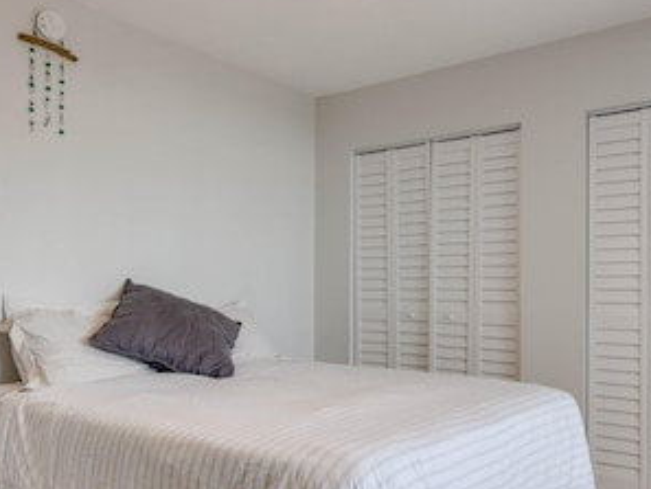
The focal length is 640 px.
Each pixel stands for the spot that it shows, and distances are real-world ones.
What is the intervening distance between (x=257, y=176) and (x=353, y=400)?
2204 millimetres

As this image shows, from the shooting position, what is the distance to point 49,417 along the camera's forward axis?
2.35 meters

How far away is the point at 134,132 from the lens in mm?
3518

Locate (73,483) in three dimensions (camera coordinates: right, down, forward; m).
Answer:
(-0.86, 0.82, 2.19)

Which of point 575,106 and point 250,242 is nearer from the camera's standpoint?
point 575,106

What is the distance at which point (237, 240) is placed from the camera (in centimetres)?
405

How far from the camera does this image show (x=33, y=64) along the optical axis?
3127mm

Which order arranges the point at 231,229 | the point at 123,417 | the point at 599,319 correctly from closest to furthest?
the point at 123,417
the point at 599,319
the point at 231,229

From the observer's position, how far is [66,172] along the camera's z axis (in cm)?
322

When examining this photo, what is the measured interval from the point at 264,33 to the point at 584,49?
67.5 inches

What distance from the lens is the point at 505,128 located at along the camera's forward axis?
378cm

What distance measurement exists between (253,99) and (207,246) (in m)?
1.02

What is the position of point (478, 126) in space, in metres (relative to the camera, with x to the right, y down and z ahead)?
(0.92, -0.70, 3.86)

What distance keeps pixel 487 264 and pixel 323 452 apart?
245 centimetres

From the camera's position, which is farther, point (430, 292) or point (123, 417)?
point (430, 292)

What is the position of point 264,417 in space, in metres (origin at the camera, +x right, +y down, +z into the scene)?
(-0.19, 0.56, 2.04)

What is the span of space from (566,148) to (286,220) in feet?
6.10

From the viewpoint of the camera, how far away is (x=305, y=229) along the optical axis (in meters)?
4.56

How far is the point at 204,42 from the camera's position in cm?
373

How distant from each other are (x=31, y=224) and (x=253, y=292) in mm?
1441

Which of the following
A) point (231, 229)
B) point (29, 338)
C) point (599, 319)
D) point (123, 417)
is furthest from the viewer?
point (231, 229)

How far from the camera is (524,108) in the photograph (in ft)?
12.0

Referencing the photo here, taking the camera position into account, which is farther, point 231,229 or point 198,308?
point 231,229
